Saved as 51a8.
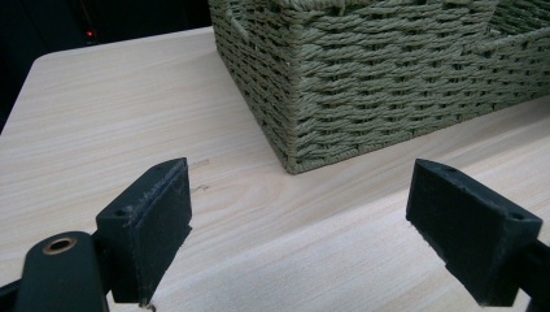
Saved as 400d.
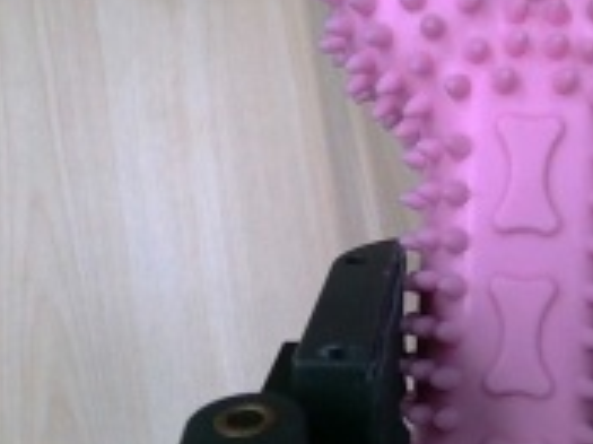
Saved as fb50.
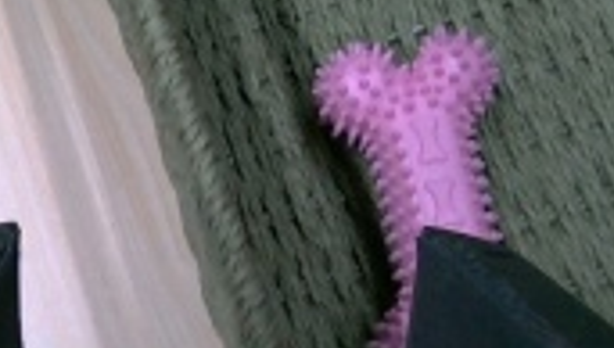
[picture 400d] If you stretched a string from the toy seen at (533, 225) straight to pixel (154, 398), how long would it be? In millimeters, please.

About 262 mm.

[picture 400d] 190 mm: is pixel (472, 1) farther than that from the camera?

No.

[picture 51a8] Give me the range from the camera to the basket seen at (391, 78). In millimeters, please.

About 200 mm.

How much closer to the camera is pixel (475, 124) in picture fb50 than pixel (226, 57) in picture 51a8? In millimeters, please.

51 mm.

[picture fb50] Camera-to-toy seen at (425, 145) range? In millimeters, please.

About 251 mm.

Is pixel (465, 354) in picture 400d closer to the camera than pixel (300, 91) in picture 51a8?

Yes.

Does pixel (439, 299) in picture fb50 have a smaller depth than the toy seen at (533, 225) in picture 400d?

No.

